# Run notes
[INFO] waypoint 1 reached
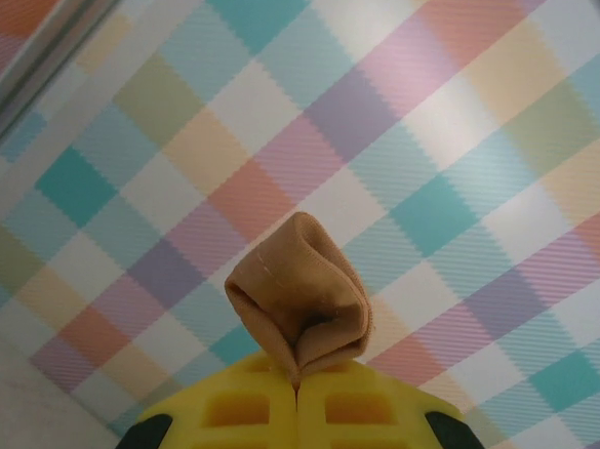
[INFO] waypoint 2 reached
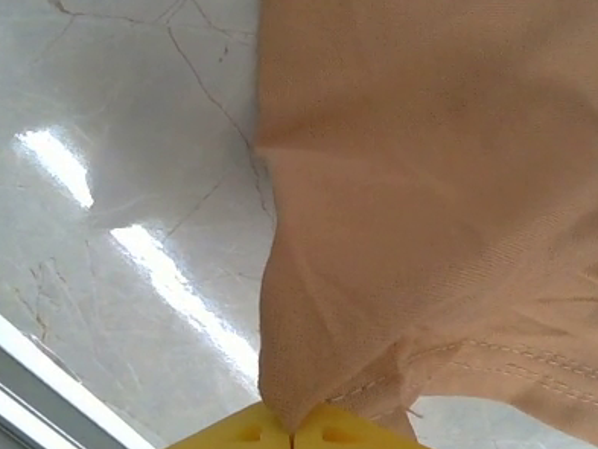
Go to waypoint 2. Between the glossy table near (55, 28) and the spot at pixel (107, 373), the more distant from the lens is the spot at pixel (107, 373).
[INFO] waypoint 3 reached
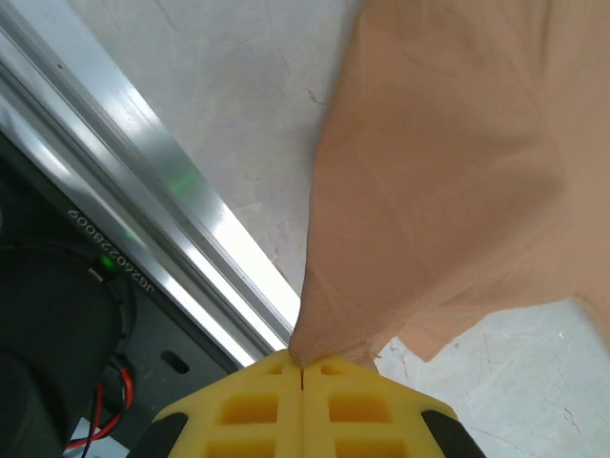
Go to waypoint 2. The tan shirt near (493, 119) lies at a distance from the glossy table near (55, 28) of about four inches.
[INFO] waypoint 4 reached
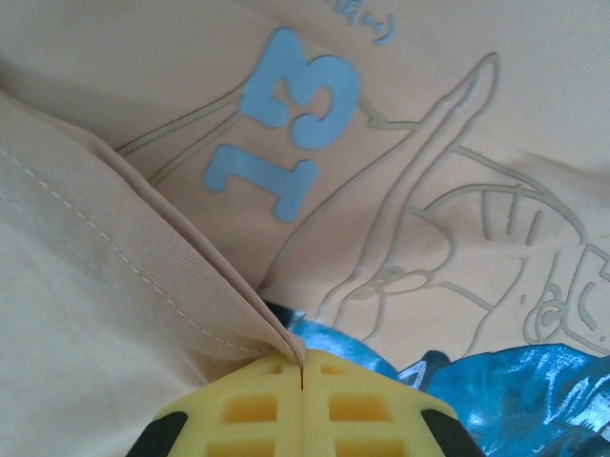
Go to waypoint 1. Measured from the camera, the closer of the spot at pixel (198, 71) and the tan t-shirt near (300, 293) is the tan t-shirt near (300, 293).
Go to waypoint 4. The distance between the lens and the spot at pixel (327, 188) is four inches.
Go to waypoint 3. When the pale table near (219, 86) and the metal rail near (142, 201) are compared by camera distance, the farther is the metal rail.
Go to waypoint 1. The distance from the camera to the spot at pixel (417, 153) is twenty inches.
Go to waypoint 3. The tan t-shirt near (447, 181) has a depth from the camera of six inches.
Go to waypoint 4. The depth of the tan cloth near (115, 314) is four inches.
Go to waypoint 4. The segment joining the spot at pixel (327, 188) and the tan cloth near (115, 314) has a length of three inches.
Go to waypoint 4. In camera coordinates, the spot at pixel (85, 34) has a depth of three inches.
